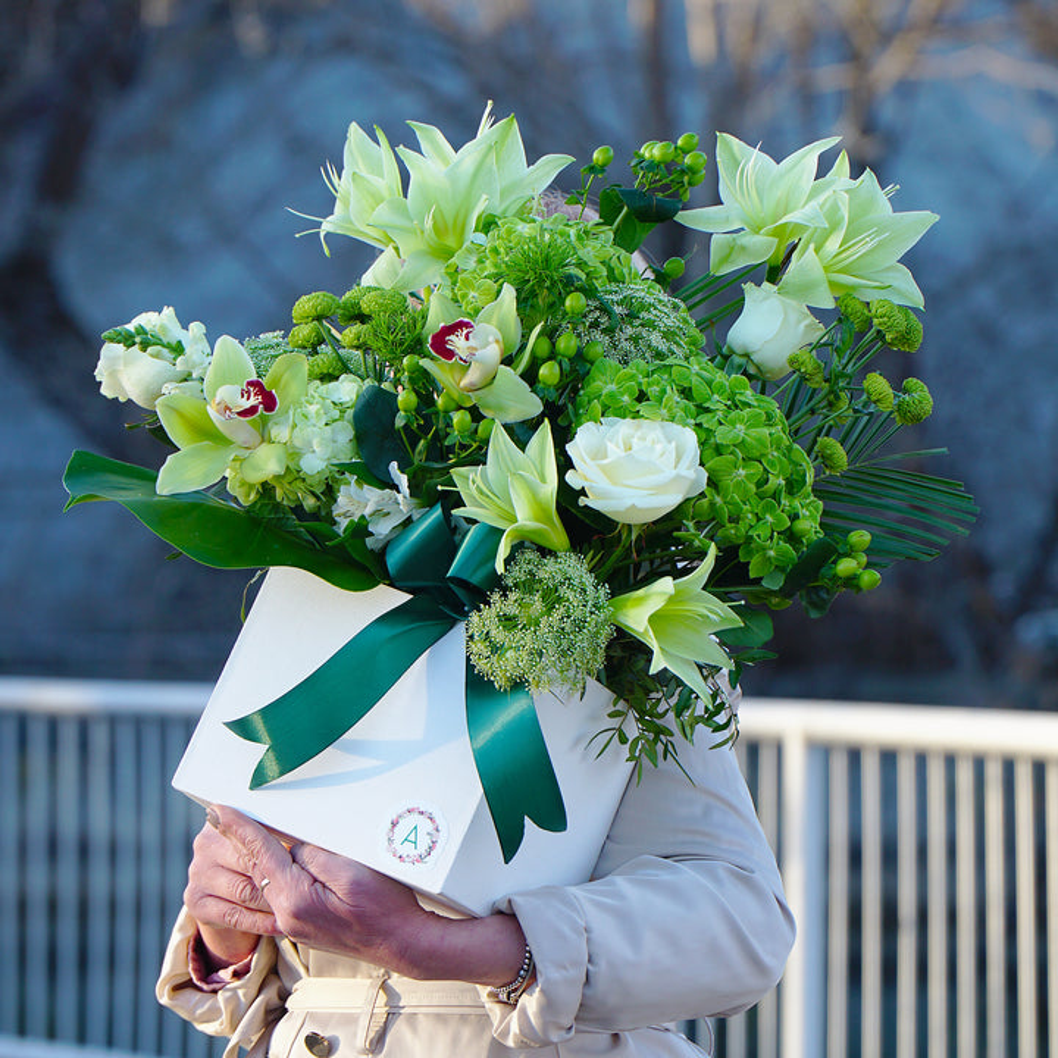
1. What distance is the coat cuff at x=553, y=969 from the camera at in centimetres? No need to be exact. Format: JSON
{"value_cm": 112}
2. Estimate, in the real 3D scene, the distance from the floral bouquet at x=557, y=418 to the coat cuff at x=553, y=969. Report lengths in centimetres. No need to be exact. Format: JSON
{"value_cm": 34}
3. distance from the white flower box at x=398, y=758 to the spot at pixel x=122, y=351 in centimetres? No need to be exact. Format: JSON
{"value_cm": 31}
